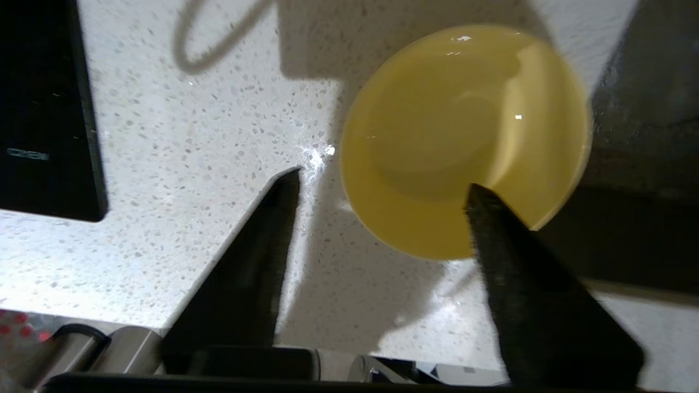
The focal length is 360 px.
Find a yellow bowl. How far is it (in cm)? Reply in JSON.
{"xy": [464, 137], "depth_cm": 21.6}
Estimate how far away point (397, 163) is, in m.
0.221
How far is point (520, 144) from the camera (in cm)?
21.0
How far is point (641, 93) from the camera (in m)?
0.213
